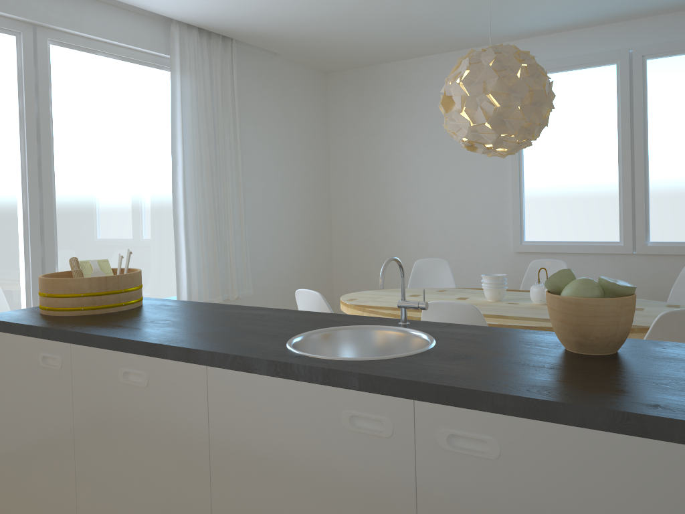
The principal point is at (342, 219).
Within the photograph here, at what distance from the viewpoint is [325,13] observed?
165 inches

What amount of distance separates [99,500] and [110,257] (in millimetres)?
2397

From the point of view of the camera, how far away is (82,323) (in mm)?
1999

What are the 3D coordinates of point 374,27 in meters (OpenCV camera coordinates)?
(0.25, -1.48, 4.56)

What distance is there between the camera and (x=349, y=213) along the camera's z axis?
600 centimetres

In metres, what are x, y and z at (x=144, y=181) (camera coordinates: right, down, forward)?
(-1.42, -0.28, 4.24)

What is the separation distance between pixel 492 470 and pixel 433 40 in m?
4.34

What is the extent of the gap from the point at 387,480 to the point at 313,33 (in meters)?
3.97

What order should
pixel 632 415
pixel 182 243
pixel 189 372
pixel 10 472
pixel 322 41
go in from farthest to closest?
pixel 322 41 > pixel 182 243 > pixel 10 472 > pixel 189 372 > pixel 632 415

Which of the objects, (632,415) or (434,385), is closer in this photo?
(632,415)

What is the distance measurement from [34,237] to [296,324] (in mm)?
2357

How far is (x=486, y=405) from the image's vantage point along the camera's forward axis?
3.78ft

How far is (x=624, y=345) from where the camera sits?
4.89 ft

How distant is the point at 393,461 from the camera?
1.27 meters

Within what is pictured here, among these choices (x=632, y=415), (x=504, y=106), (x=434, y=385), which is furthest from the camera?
(x=504, y=106)

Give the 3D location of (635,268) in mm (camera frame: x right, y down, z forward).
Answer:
(2280, 377, 4613)

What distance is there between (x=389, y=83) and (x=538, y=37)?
55.8 inches

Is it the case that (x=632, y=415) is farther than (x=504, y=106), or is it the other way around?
(x=504, y=106)

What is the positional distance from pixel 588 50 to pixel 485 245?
5.91 ft

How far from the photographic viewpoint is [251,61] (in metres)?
5.10

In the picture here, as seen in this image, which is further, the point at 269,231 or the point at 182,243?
the point at 269,231

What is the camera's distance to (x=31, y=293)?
11.5ft

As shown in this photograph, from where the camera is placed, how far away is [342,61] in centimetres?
559
